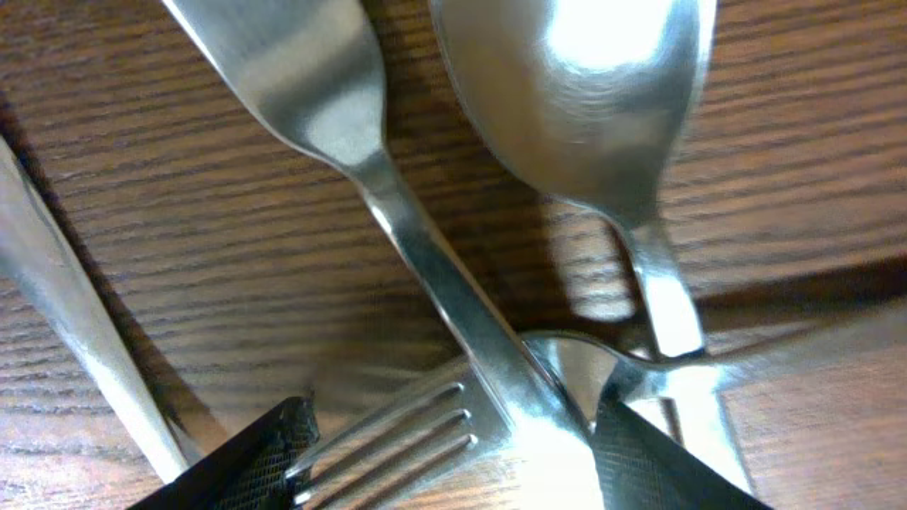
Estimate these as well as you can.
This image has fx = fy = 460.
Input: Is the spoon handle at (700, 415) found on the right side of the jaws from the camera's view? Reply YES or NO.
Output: YES
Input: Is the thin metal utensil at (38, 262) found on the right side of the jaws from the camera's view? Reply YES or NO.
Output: NO
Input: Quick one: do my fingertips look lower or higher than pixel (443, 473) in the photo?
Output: higher
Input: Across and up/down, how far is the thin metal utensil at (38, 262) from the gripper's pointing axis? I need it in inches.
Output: left 3.1 inches, up 1.3 inches
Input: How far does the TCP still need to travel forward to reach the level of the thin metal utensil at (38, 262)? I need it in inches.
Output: approximately 0.3 inches
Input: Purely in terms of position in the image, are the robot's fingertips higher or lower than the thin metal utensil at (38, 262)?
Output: lower
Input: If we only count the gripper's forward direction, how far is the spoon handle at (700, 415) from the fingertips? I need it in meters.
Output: approximately 0.006 meters
